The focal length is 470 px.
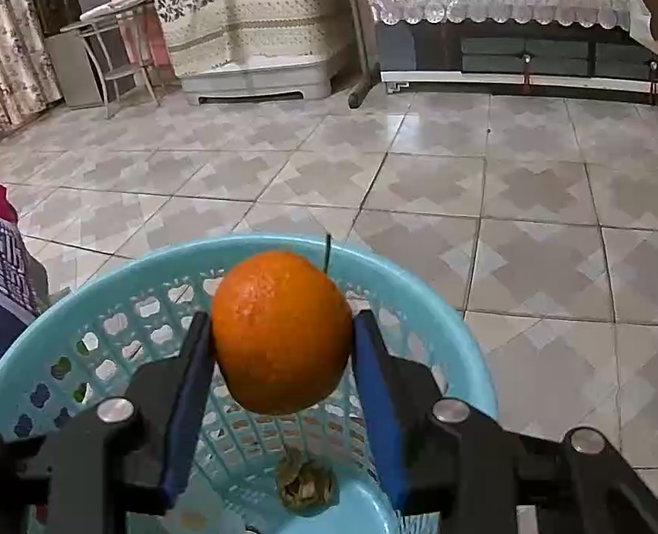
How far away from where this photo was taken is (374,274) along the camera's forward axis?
0.806ft

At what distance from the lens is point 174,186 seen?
4.719ft

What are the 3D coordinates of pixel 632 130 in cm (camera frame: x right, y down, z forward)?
(103.8, -41.1, 129.2)

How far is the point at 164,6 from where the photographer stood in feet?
5.682

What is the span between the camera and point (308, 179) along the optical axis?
1.341 meters

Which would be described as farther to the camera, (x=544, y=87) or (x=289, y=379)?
(x=544, y=87)

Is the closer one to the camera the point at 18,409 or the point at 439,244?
the point at 18,409

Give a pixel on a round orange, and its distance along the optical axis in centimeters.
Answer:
(282, 328), 10.5 centimeters

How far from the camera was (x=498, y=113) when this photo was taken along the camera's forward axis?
1.511m

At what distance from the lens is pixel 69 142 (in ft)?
6.533

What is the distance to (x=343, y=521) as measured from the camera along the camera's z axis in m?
0.352

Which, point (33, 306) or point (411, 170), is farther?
point (411, 170)

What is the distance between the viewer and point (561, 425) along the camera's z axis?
650 millimetres

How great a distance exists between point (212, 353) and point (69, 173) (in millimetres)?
1916

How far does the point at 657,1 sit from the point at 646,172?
0.524 m

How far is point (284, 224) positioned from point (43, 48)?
2331 mm

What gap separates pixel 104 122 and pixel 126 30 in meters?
0.583

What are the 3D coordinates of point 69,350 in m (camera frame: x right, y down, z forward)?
(-0.153, 0.055, 0.249)
